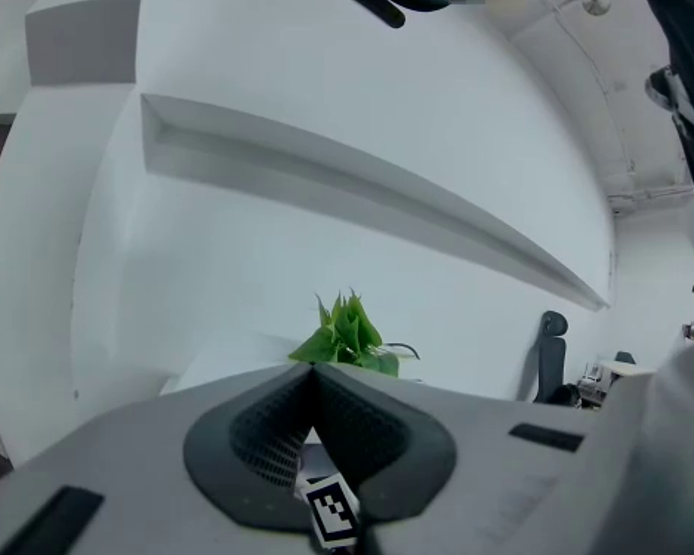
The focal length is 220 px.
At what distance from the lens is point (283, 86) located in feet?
1.344

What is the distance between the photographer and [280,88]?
1.336 feet

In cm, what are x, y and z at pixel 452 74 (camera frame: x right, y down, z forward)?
(44.6, -77.4, 64.9)

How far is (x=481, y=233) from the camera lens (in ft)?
3.136

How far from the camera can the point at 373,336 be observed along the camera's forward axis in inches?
12.09

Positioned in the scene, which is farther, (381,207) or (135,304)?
(381,207)

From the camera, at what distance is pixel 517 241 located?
0.963 meters

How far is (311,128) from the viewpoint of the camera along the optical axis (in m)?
0.449

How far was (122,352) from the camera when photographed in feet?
1.394

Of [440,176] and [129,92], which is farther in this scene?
[440,176]

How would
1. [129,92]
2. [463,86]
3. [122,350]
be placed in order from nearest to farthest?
[129,92] < [122,350] < [463,86]

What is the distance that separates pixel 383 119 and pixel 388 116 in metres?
0.022

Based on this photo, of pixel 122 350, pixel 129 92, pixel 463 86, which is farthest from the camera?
pixel 463 86

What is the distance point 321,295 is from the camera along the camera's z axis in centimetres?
66.1

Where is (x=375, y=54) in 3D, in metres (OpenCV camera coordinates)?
(0.115, -0.686, 0.505)

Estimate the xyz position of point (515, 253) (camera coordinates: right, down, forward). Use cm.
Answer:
(92.8, -11.1, 110.0)

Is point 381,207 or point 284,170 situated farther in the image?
point 381,207

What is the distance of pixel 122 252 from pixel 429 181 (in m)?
0.871

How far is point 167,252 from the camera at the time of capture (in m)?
0.473

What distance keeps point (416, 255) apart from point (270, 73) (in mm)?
722

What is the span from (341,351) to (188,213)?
52.8 centimetres

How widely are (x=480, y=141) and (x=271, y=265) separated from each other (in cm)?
86.9

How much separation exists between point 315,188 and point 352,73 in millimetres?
356
